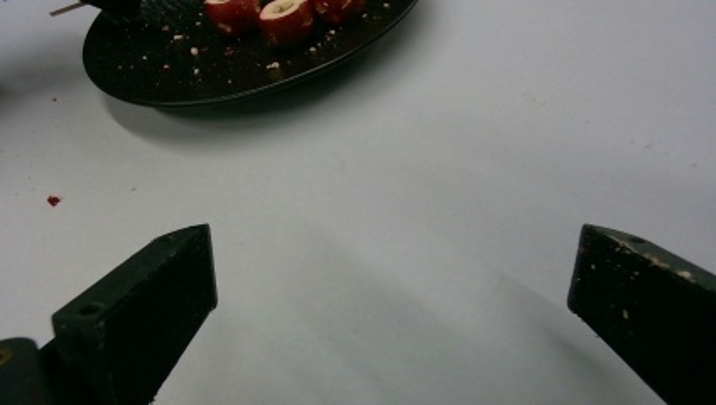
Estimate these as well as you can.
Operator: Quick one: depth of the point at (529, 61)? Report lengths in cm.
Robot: about 17.5 cm
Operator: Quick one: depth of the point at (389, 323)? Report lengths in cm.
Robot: about 11.6 cm
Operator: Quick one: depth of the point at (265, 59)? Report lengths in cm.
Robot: about 19.3 cm
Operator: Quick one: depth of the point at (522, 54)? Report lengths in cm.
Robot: about 17.8 cm
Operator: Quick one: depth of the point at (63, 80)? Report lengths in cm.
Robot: about 24.0 cm
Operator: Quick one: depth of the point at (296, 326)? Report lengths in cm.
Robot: about 12.0 cm
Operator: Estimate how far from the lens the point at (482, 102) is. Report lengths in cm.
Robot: about 16.5 cm
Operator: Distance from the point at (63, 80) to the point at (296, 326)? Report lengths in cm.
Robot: about 24.4 cm
